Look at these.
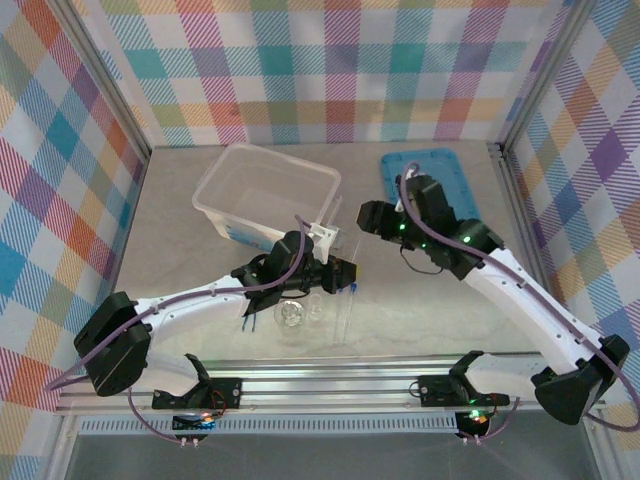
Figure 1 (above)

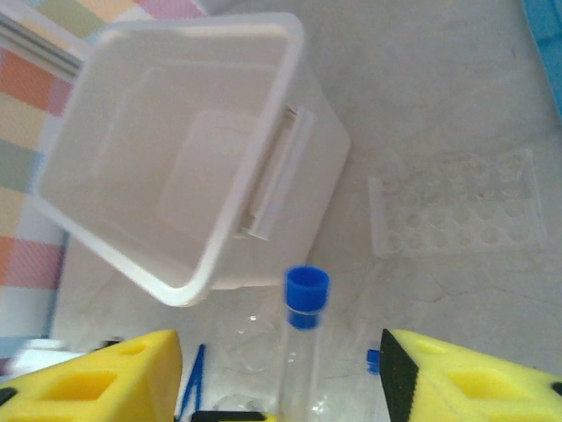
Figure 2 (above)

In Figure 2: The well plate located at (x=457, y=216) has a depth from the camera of 33.0 cm.
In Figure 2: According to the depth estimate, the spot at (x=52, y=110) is 73.1 cm from the camera.
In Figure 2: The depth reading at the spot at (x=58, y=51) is 72.5 cm.
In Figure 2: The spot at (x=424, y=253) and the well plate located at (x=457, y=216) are 4.4 cm apart.
